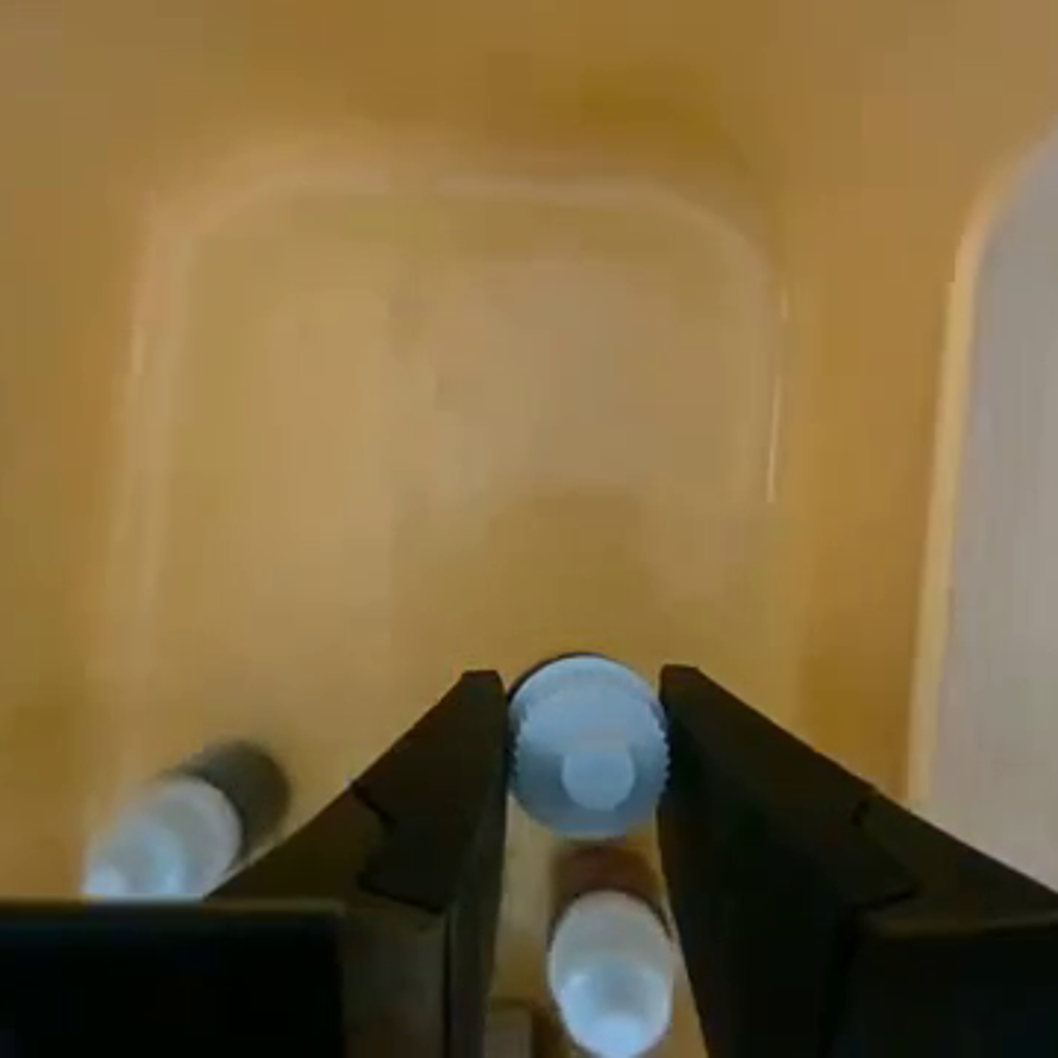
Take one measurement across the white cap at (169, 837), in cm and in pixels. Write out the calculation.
Actual size ≈ 1.9 cm
Endpoints: (104, 837), (242, 837)
Size in the image = 242 - 104 = 138 px
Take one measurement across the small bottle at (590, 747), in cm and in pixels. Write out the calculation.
Actual size ≈ 1.7 cm
Endpoints: (590, 656), (590, 836)
Size in the image = 836 - 656 = 180 px
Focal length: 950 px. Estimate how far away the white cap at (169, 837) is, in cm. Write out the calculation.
Distance = focal length · actual size / size in the image = 950 · 1.9 / 138 = 13.1 cm
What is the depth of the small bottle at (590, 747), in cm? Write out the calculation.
Distance = focal length · actual size / size in the image = 950 · 1.7 / 180 = 9.0 cm
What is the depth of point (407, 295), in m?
0.168
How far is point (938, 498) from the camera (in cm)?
11.7
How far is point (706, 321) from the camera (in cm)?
16.4
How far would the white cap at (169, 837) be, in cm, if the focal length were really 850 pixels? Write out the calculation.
Distance = focal length · actual size / size in the image = 850 · 1.9 / 138 = 11.7 cm
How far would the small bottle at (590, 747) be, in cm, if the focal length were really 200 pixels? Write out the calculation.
Distance = focal length · actual size / size in the image = 200 · 1.7 / 180 = 1.9 cm
